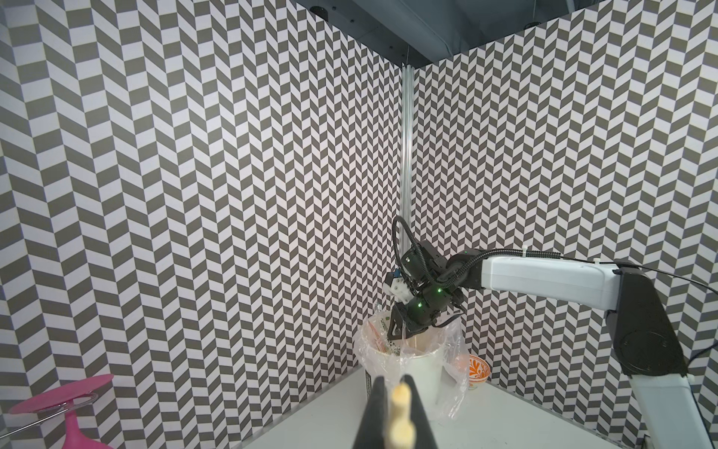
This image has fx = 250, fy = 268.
<question>Compute the depth difference, the surface at 307,278 minus the surface at 199,326.</question>
<answer>0.168 metres</answer>
<question>What distance is the surface at 407,279 from the camera at?</question>
<answer>0.525 metres</answer>
<question>Camera-to-surface at 415,426 range?</question>
<answer>0.067 metres</answer>
<question>Has the surface at 405,182 got more than 0.5 metres of space between it and the camera?</question>
<answer>Yes</answer>
